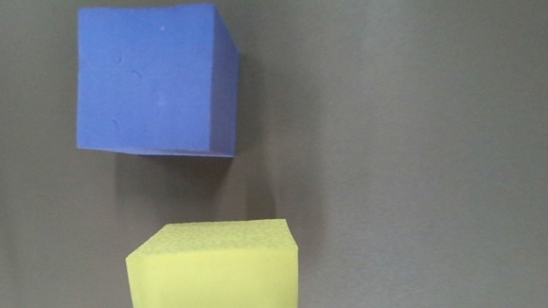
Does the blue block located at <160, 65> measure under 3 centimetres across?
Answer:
no
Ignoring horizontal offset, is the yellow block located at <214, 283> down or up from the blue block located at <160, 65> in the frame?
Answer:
down
